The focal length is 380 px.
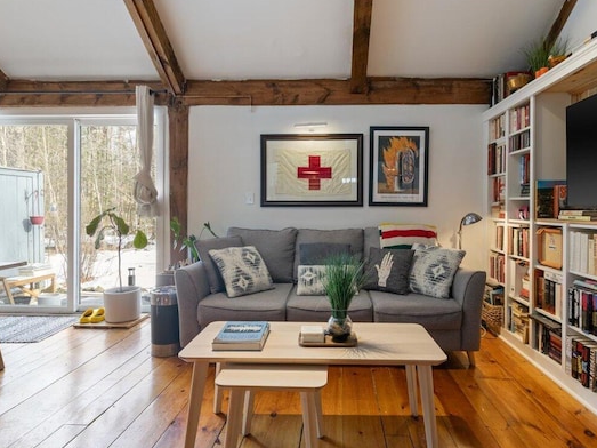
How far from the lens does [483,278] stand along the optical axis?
2495 millimetres

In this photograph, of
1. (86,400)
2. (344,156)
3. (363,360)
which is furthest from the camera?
(344,156)

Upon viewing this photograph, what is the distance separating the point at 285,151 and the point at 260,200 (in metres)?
0.54

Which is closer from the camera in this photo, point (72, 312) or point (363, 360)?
point (363, 360)

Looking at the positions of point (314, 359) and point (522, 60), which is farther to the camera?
point (522, 60)

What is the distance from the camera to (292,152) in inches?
144

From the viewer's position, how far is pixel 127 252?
401cm

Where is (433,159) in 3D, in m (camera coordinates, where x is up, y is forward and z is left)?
(0.62, 3.55, -1.30)

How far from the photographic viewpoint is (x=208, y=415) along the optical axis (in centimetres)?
208

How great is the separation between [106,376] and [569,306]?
2955 millimetres

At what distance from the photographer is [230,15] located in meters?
3.12

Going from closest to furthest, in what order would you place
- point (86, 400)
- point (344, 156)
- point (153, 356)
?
point (86, 400) → point (153, 356) → point (344, 156)

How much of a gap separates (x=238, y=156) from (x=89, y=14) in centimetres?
166

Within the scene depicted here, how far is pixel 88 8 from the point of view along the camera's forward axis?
3206 millimetres

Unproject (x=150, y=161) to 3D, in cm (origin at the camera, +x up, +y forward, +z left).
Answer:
(60, 371, 141)

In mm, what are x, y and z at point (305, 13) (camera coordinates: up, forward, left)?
(1714, 3039, -60)

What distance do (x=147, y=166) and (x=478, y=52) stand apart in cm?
322

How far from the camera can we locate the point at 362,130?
3593mm

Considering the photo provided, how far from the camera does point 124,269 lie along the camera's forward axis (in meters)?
4.04

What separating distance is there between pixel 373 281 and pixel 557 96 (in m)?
1.92

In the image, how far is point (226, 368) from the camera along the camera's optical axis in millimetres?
1594

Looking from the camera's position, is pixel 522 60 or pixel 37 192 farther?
pixel 37 192

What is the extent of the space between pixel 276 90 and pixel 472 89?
1871 mm
